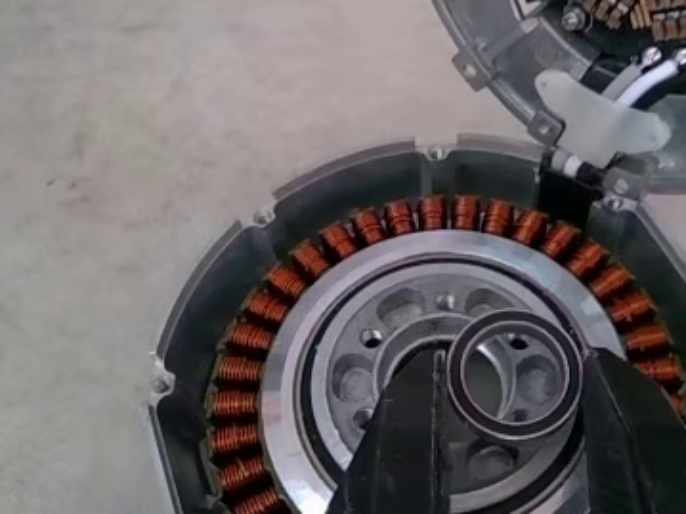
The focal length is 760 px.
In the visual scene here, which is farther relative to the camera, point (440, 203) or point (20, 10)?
point (20, 10)

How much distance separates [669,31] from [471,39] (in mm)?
34

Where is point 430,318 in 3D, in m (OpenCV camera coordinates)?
(0.014, 0.009, 0.118)

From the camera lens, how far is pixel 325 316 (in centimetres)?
12.2

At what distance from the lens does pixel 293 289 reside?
12.7cm

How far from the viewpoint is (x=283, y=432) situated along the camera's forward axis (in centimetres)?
11.4

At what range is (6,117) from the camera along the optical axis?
197mm

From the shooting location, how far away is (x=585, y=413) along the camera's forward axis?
87 millimetres

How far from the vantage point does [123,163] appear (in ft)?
0.60

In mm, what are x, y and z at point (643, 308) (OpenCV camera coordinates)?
(48, 8, 116)

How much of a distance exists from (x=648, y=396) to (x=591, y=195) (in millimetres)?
53

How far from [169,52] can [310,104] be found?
0.144 ft

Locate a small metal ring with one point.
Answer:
[509, 375]

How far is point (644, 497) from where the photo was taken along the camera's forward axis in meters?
0.07

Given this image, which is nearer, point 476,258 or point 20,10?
point 476,258

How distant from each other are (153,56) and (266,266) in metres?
0.10

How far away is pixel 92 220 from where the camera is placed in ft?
0.58
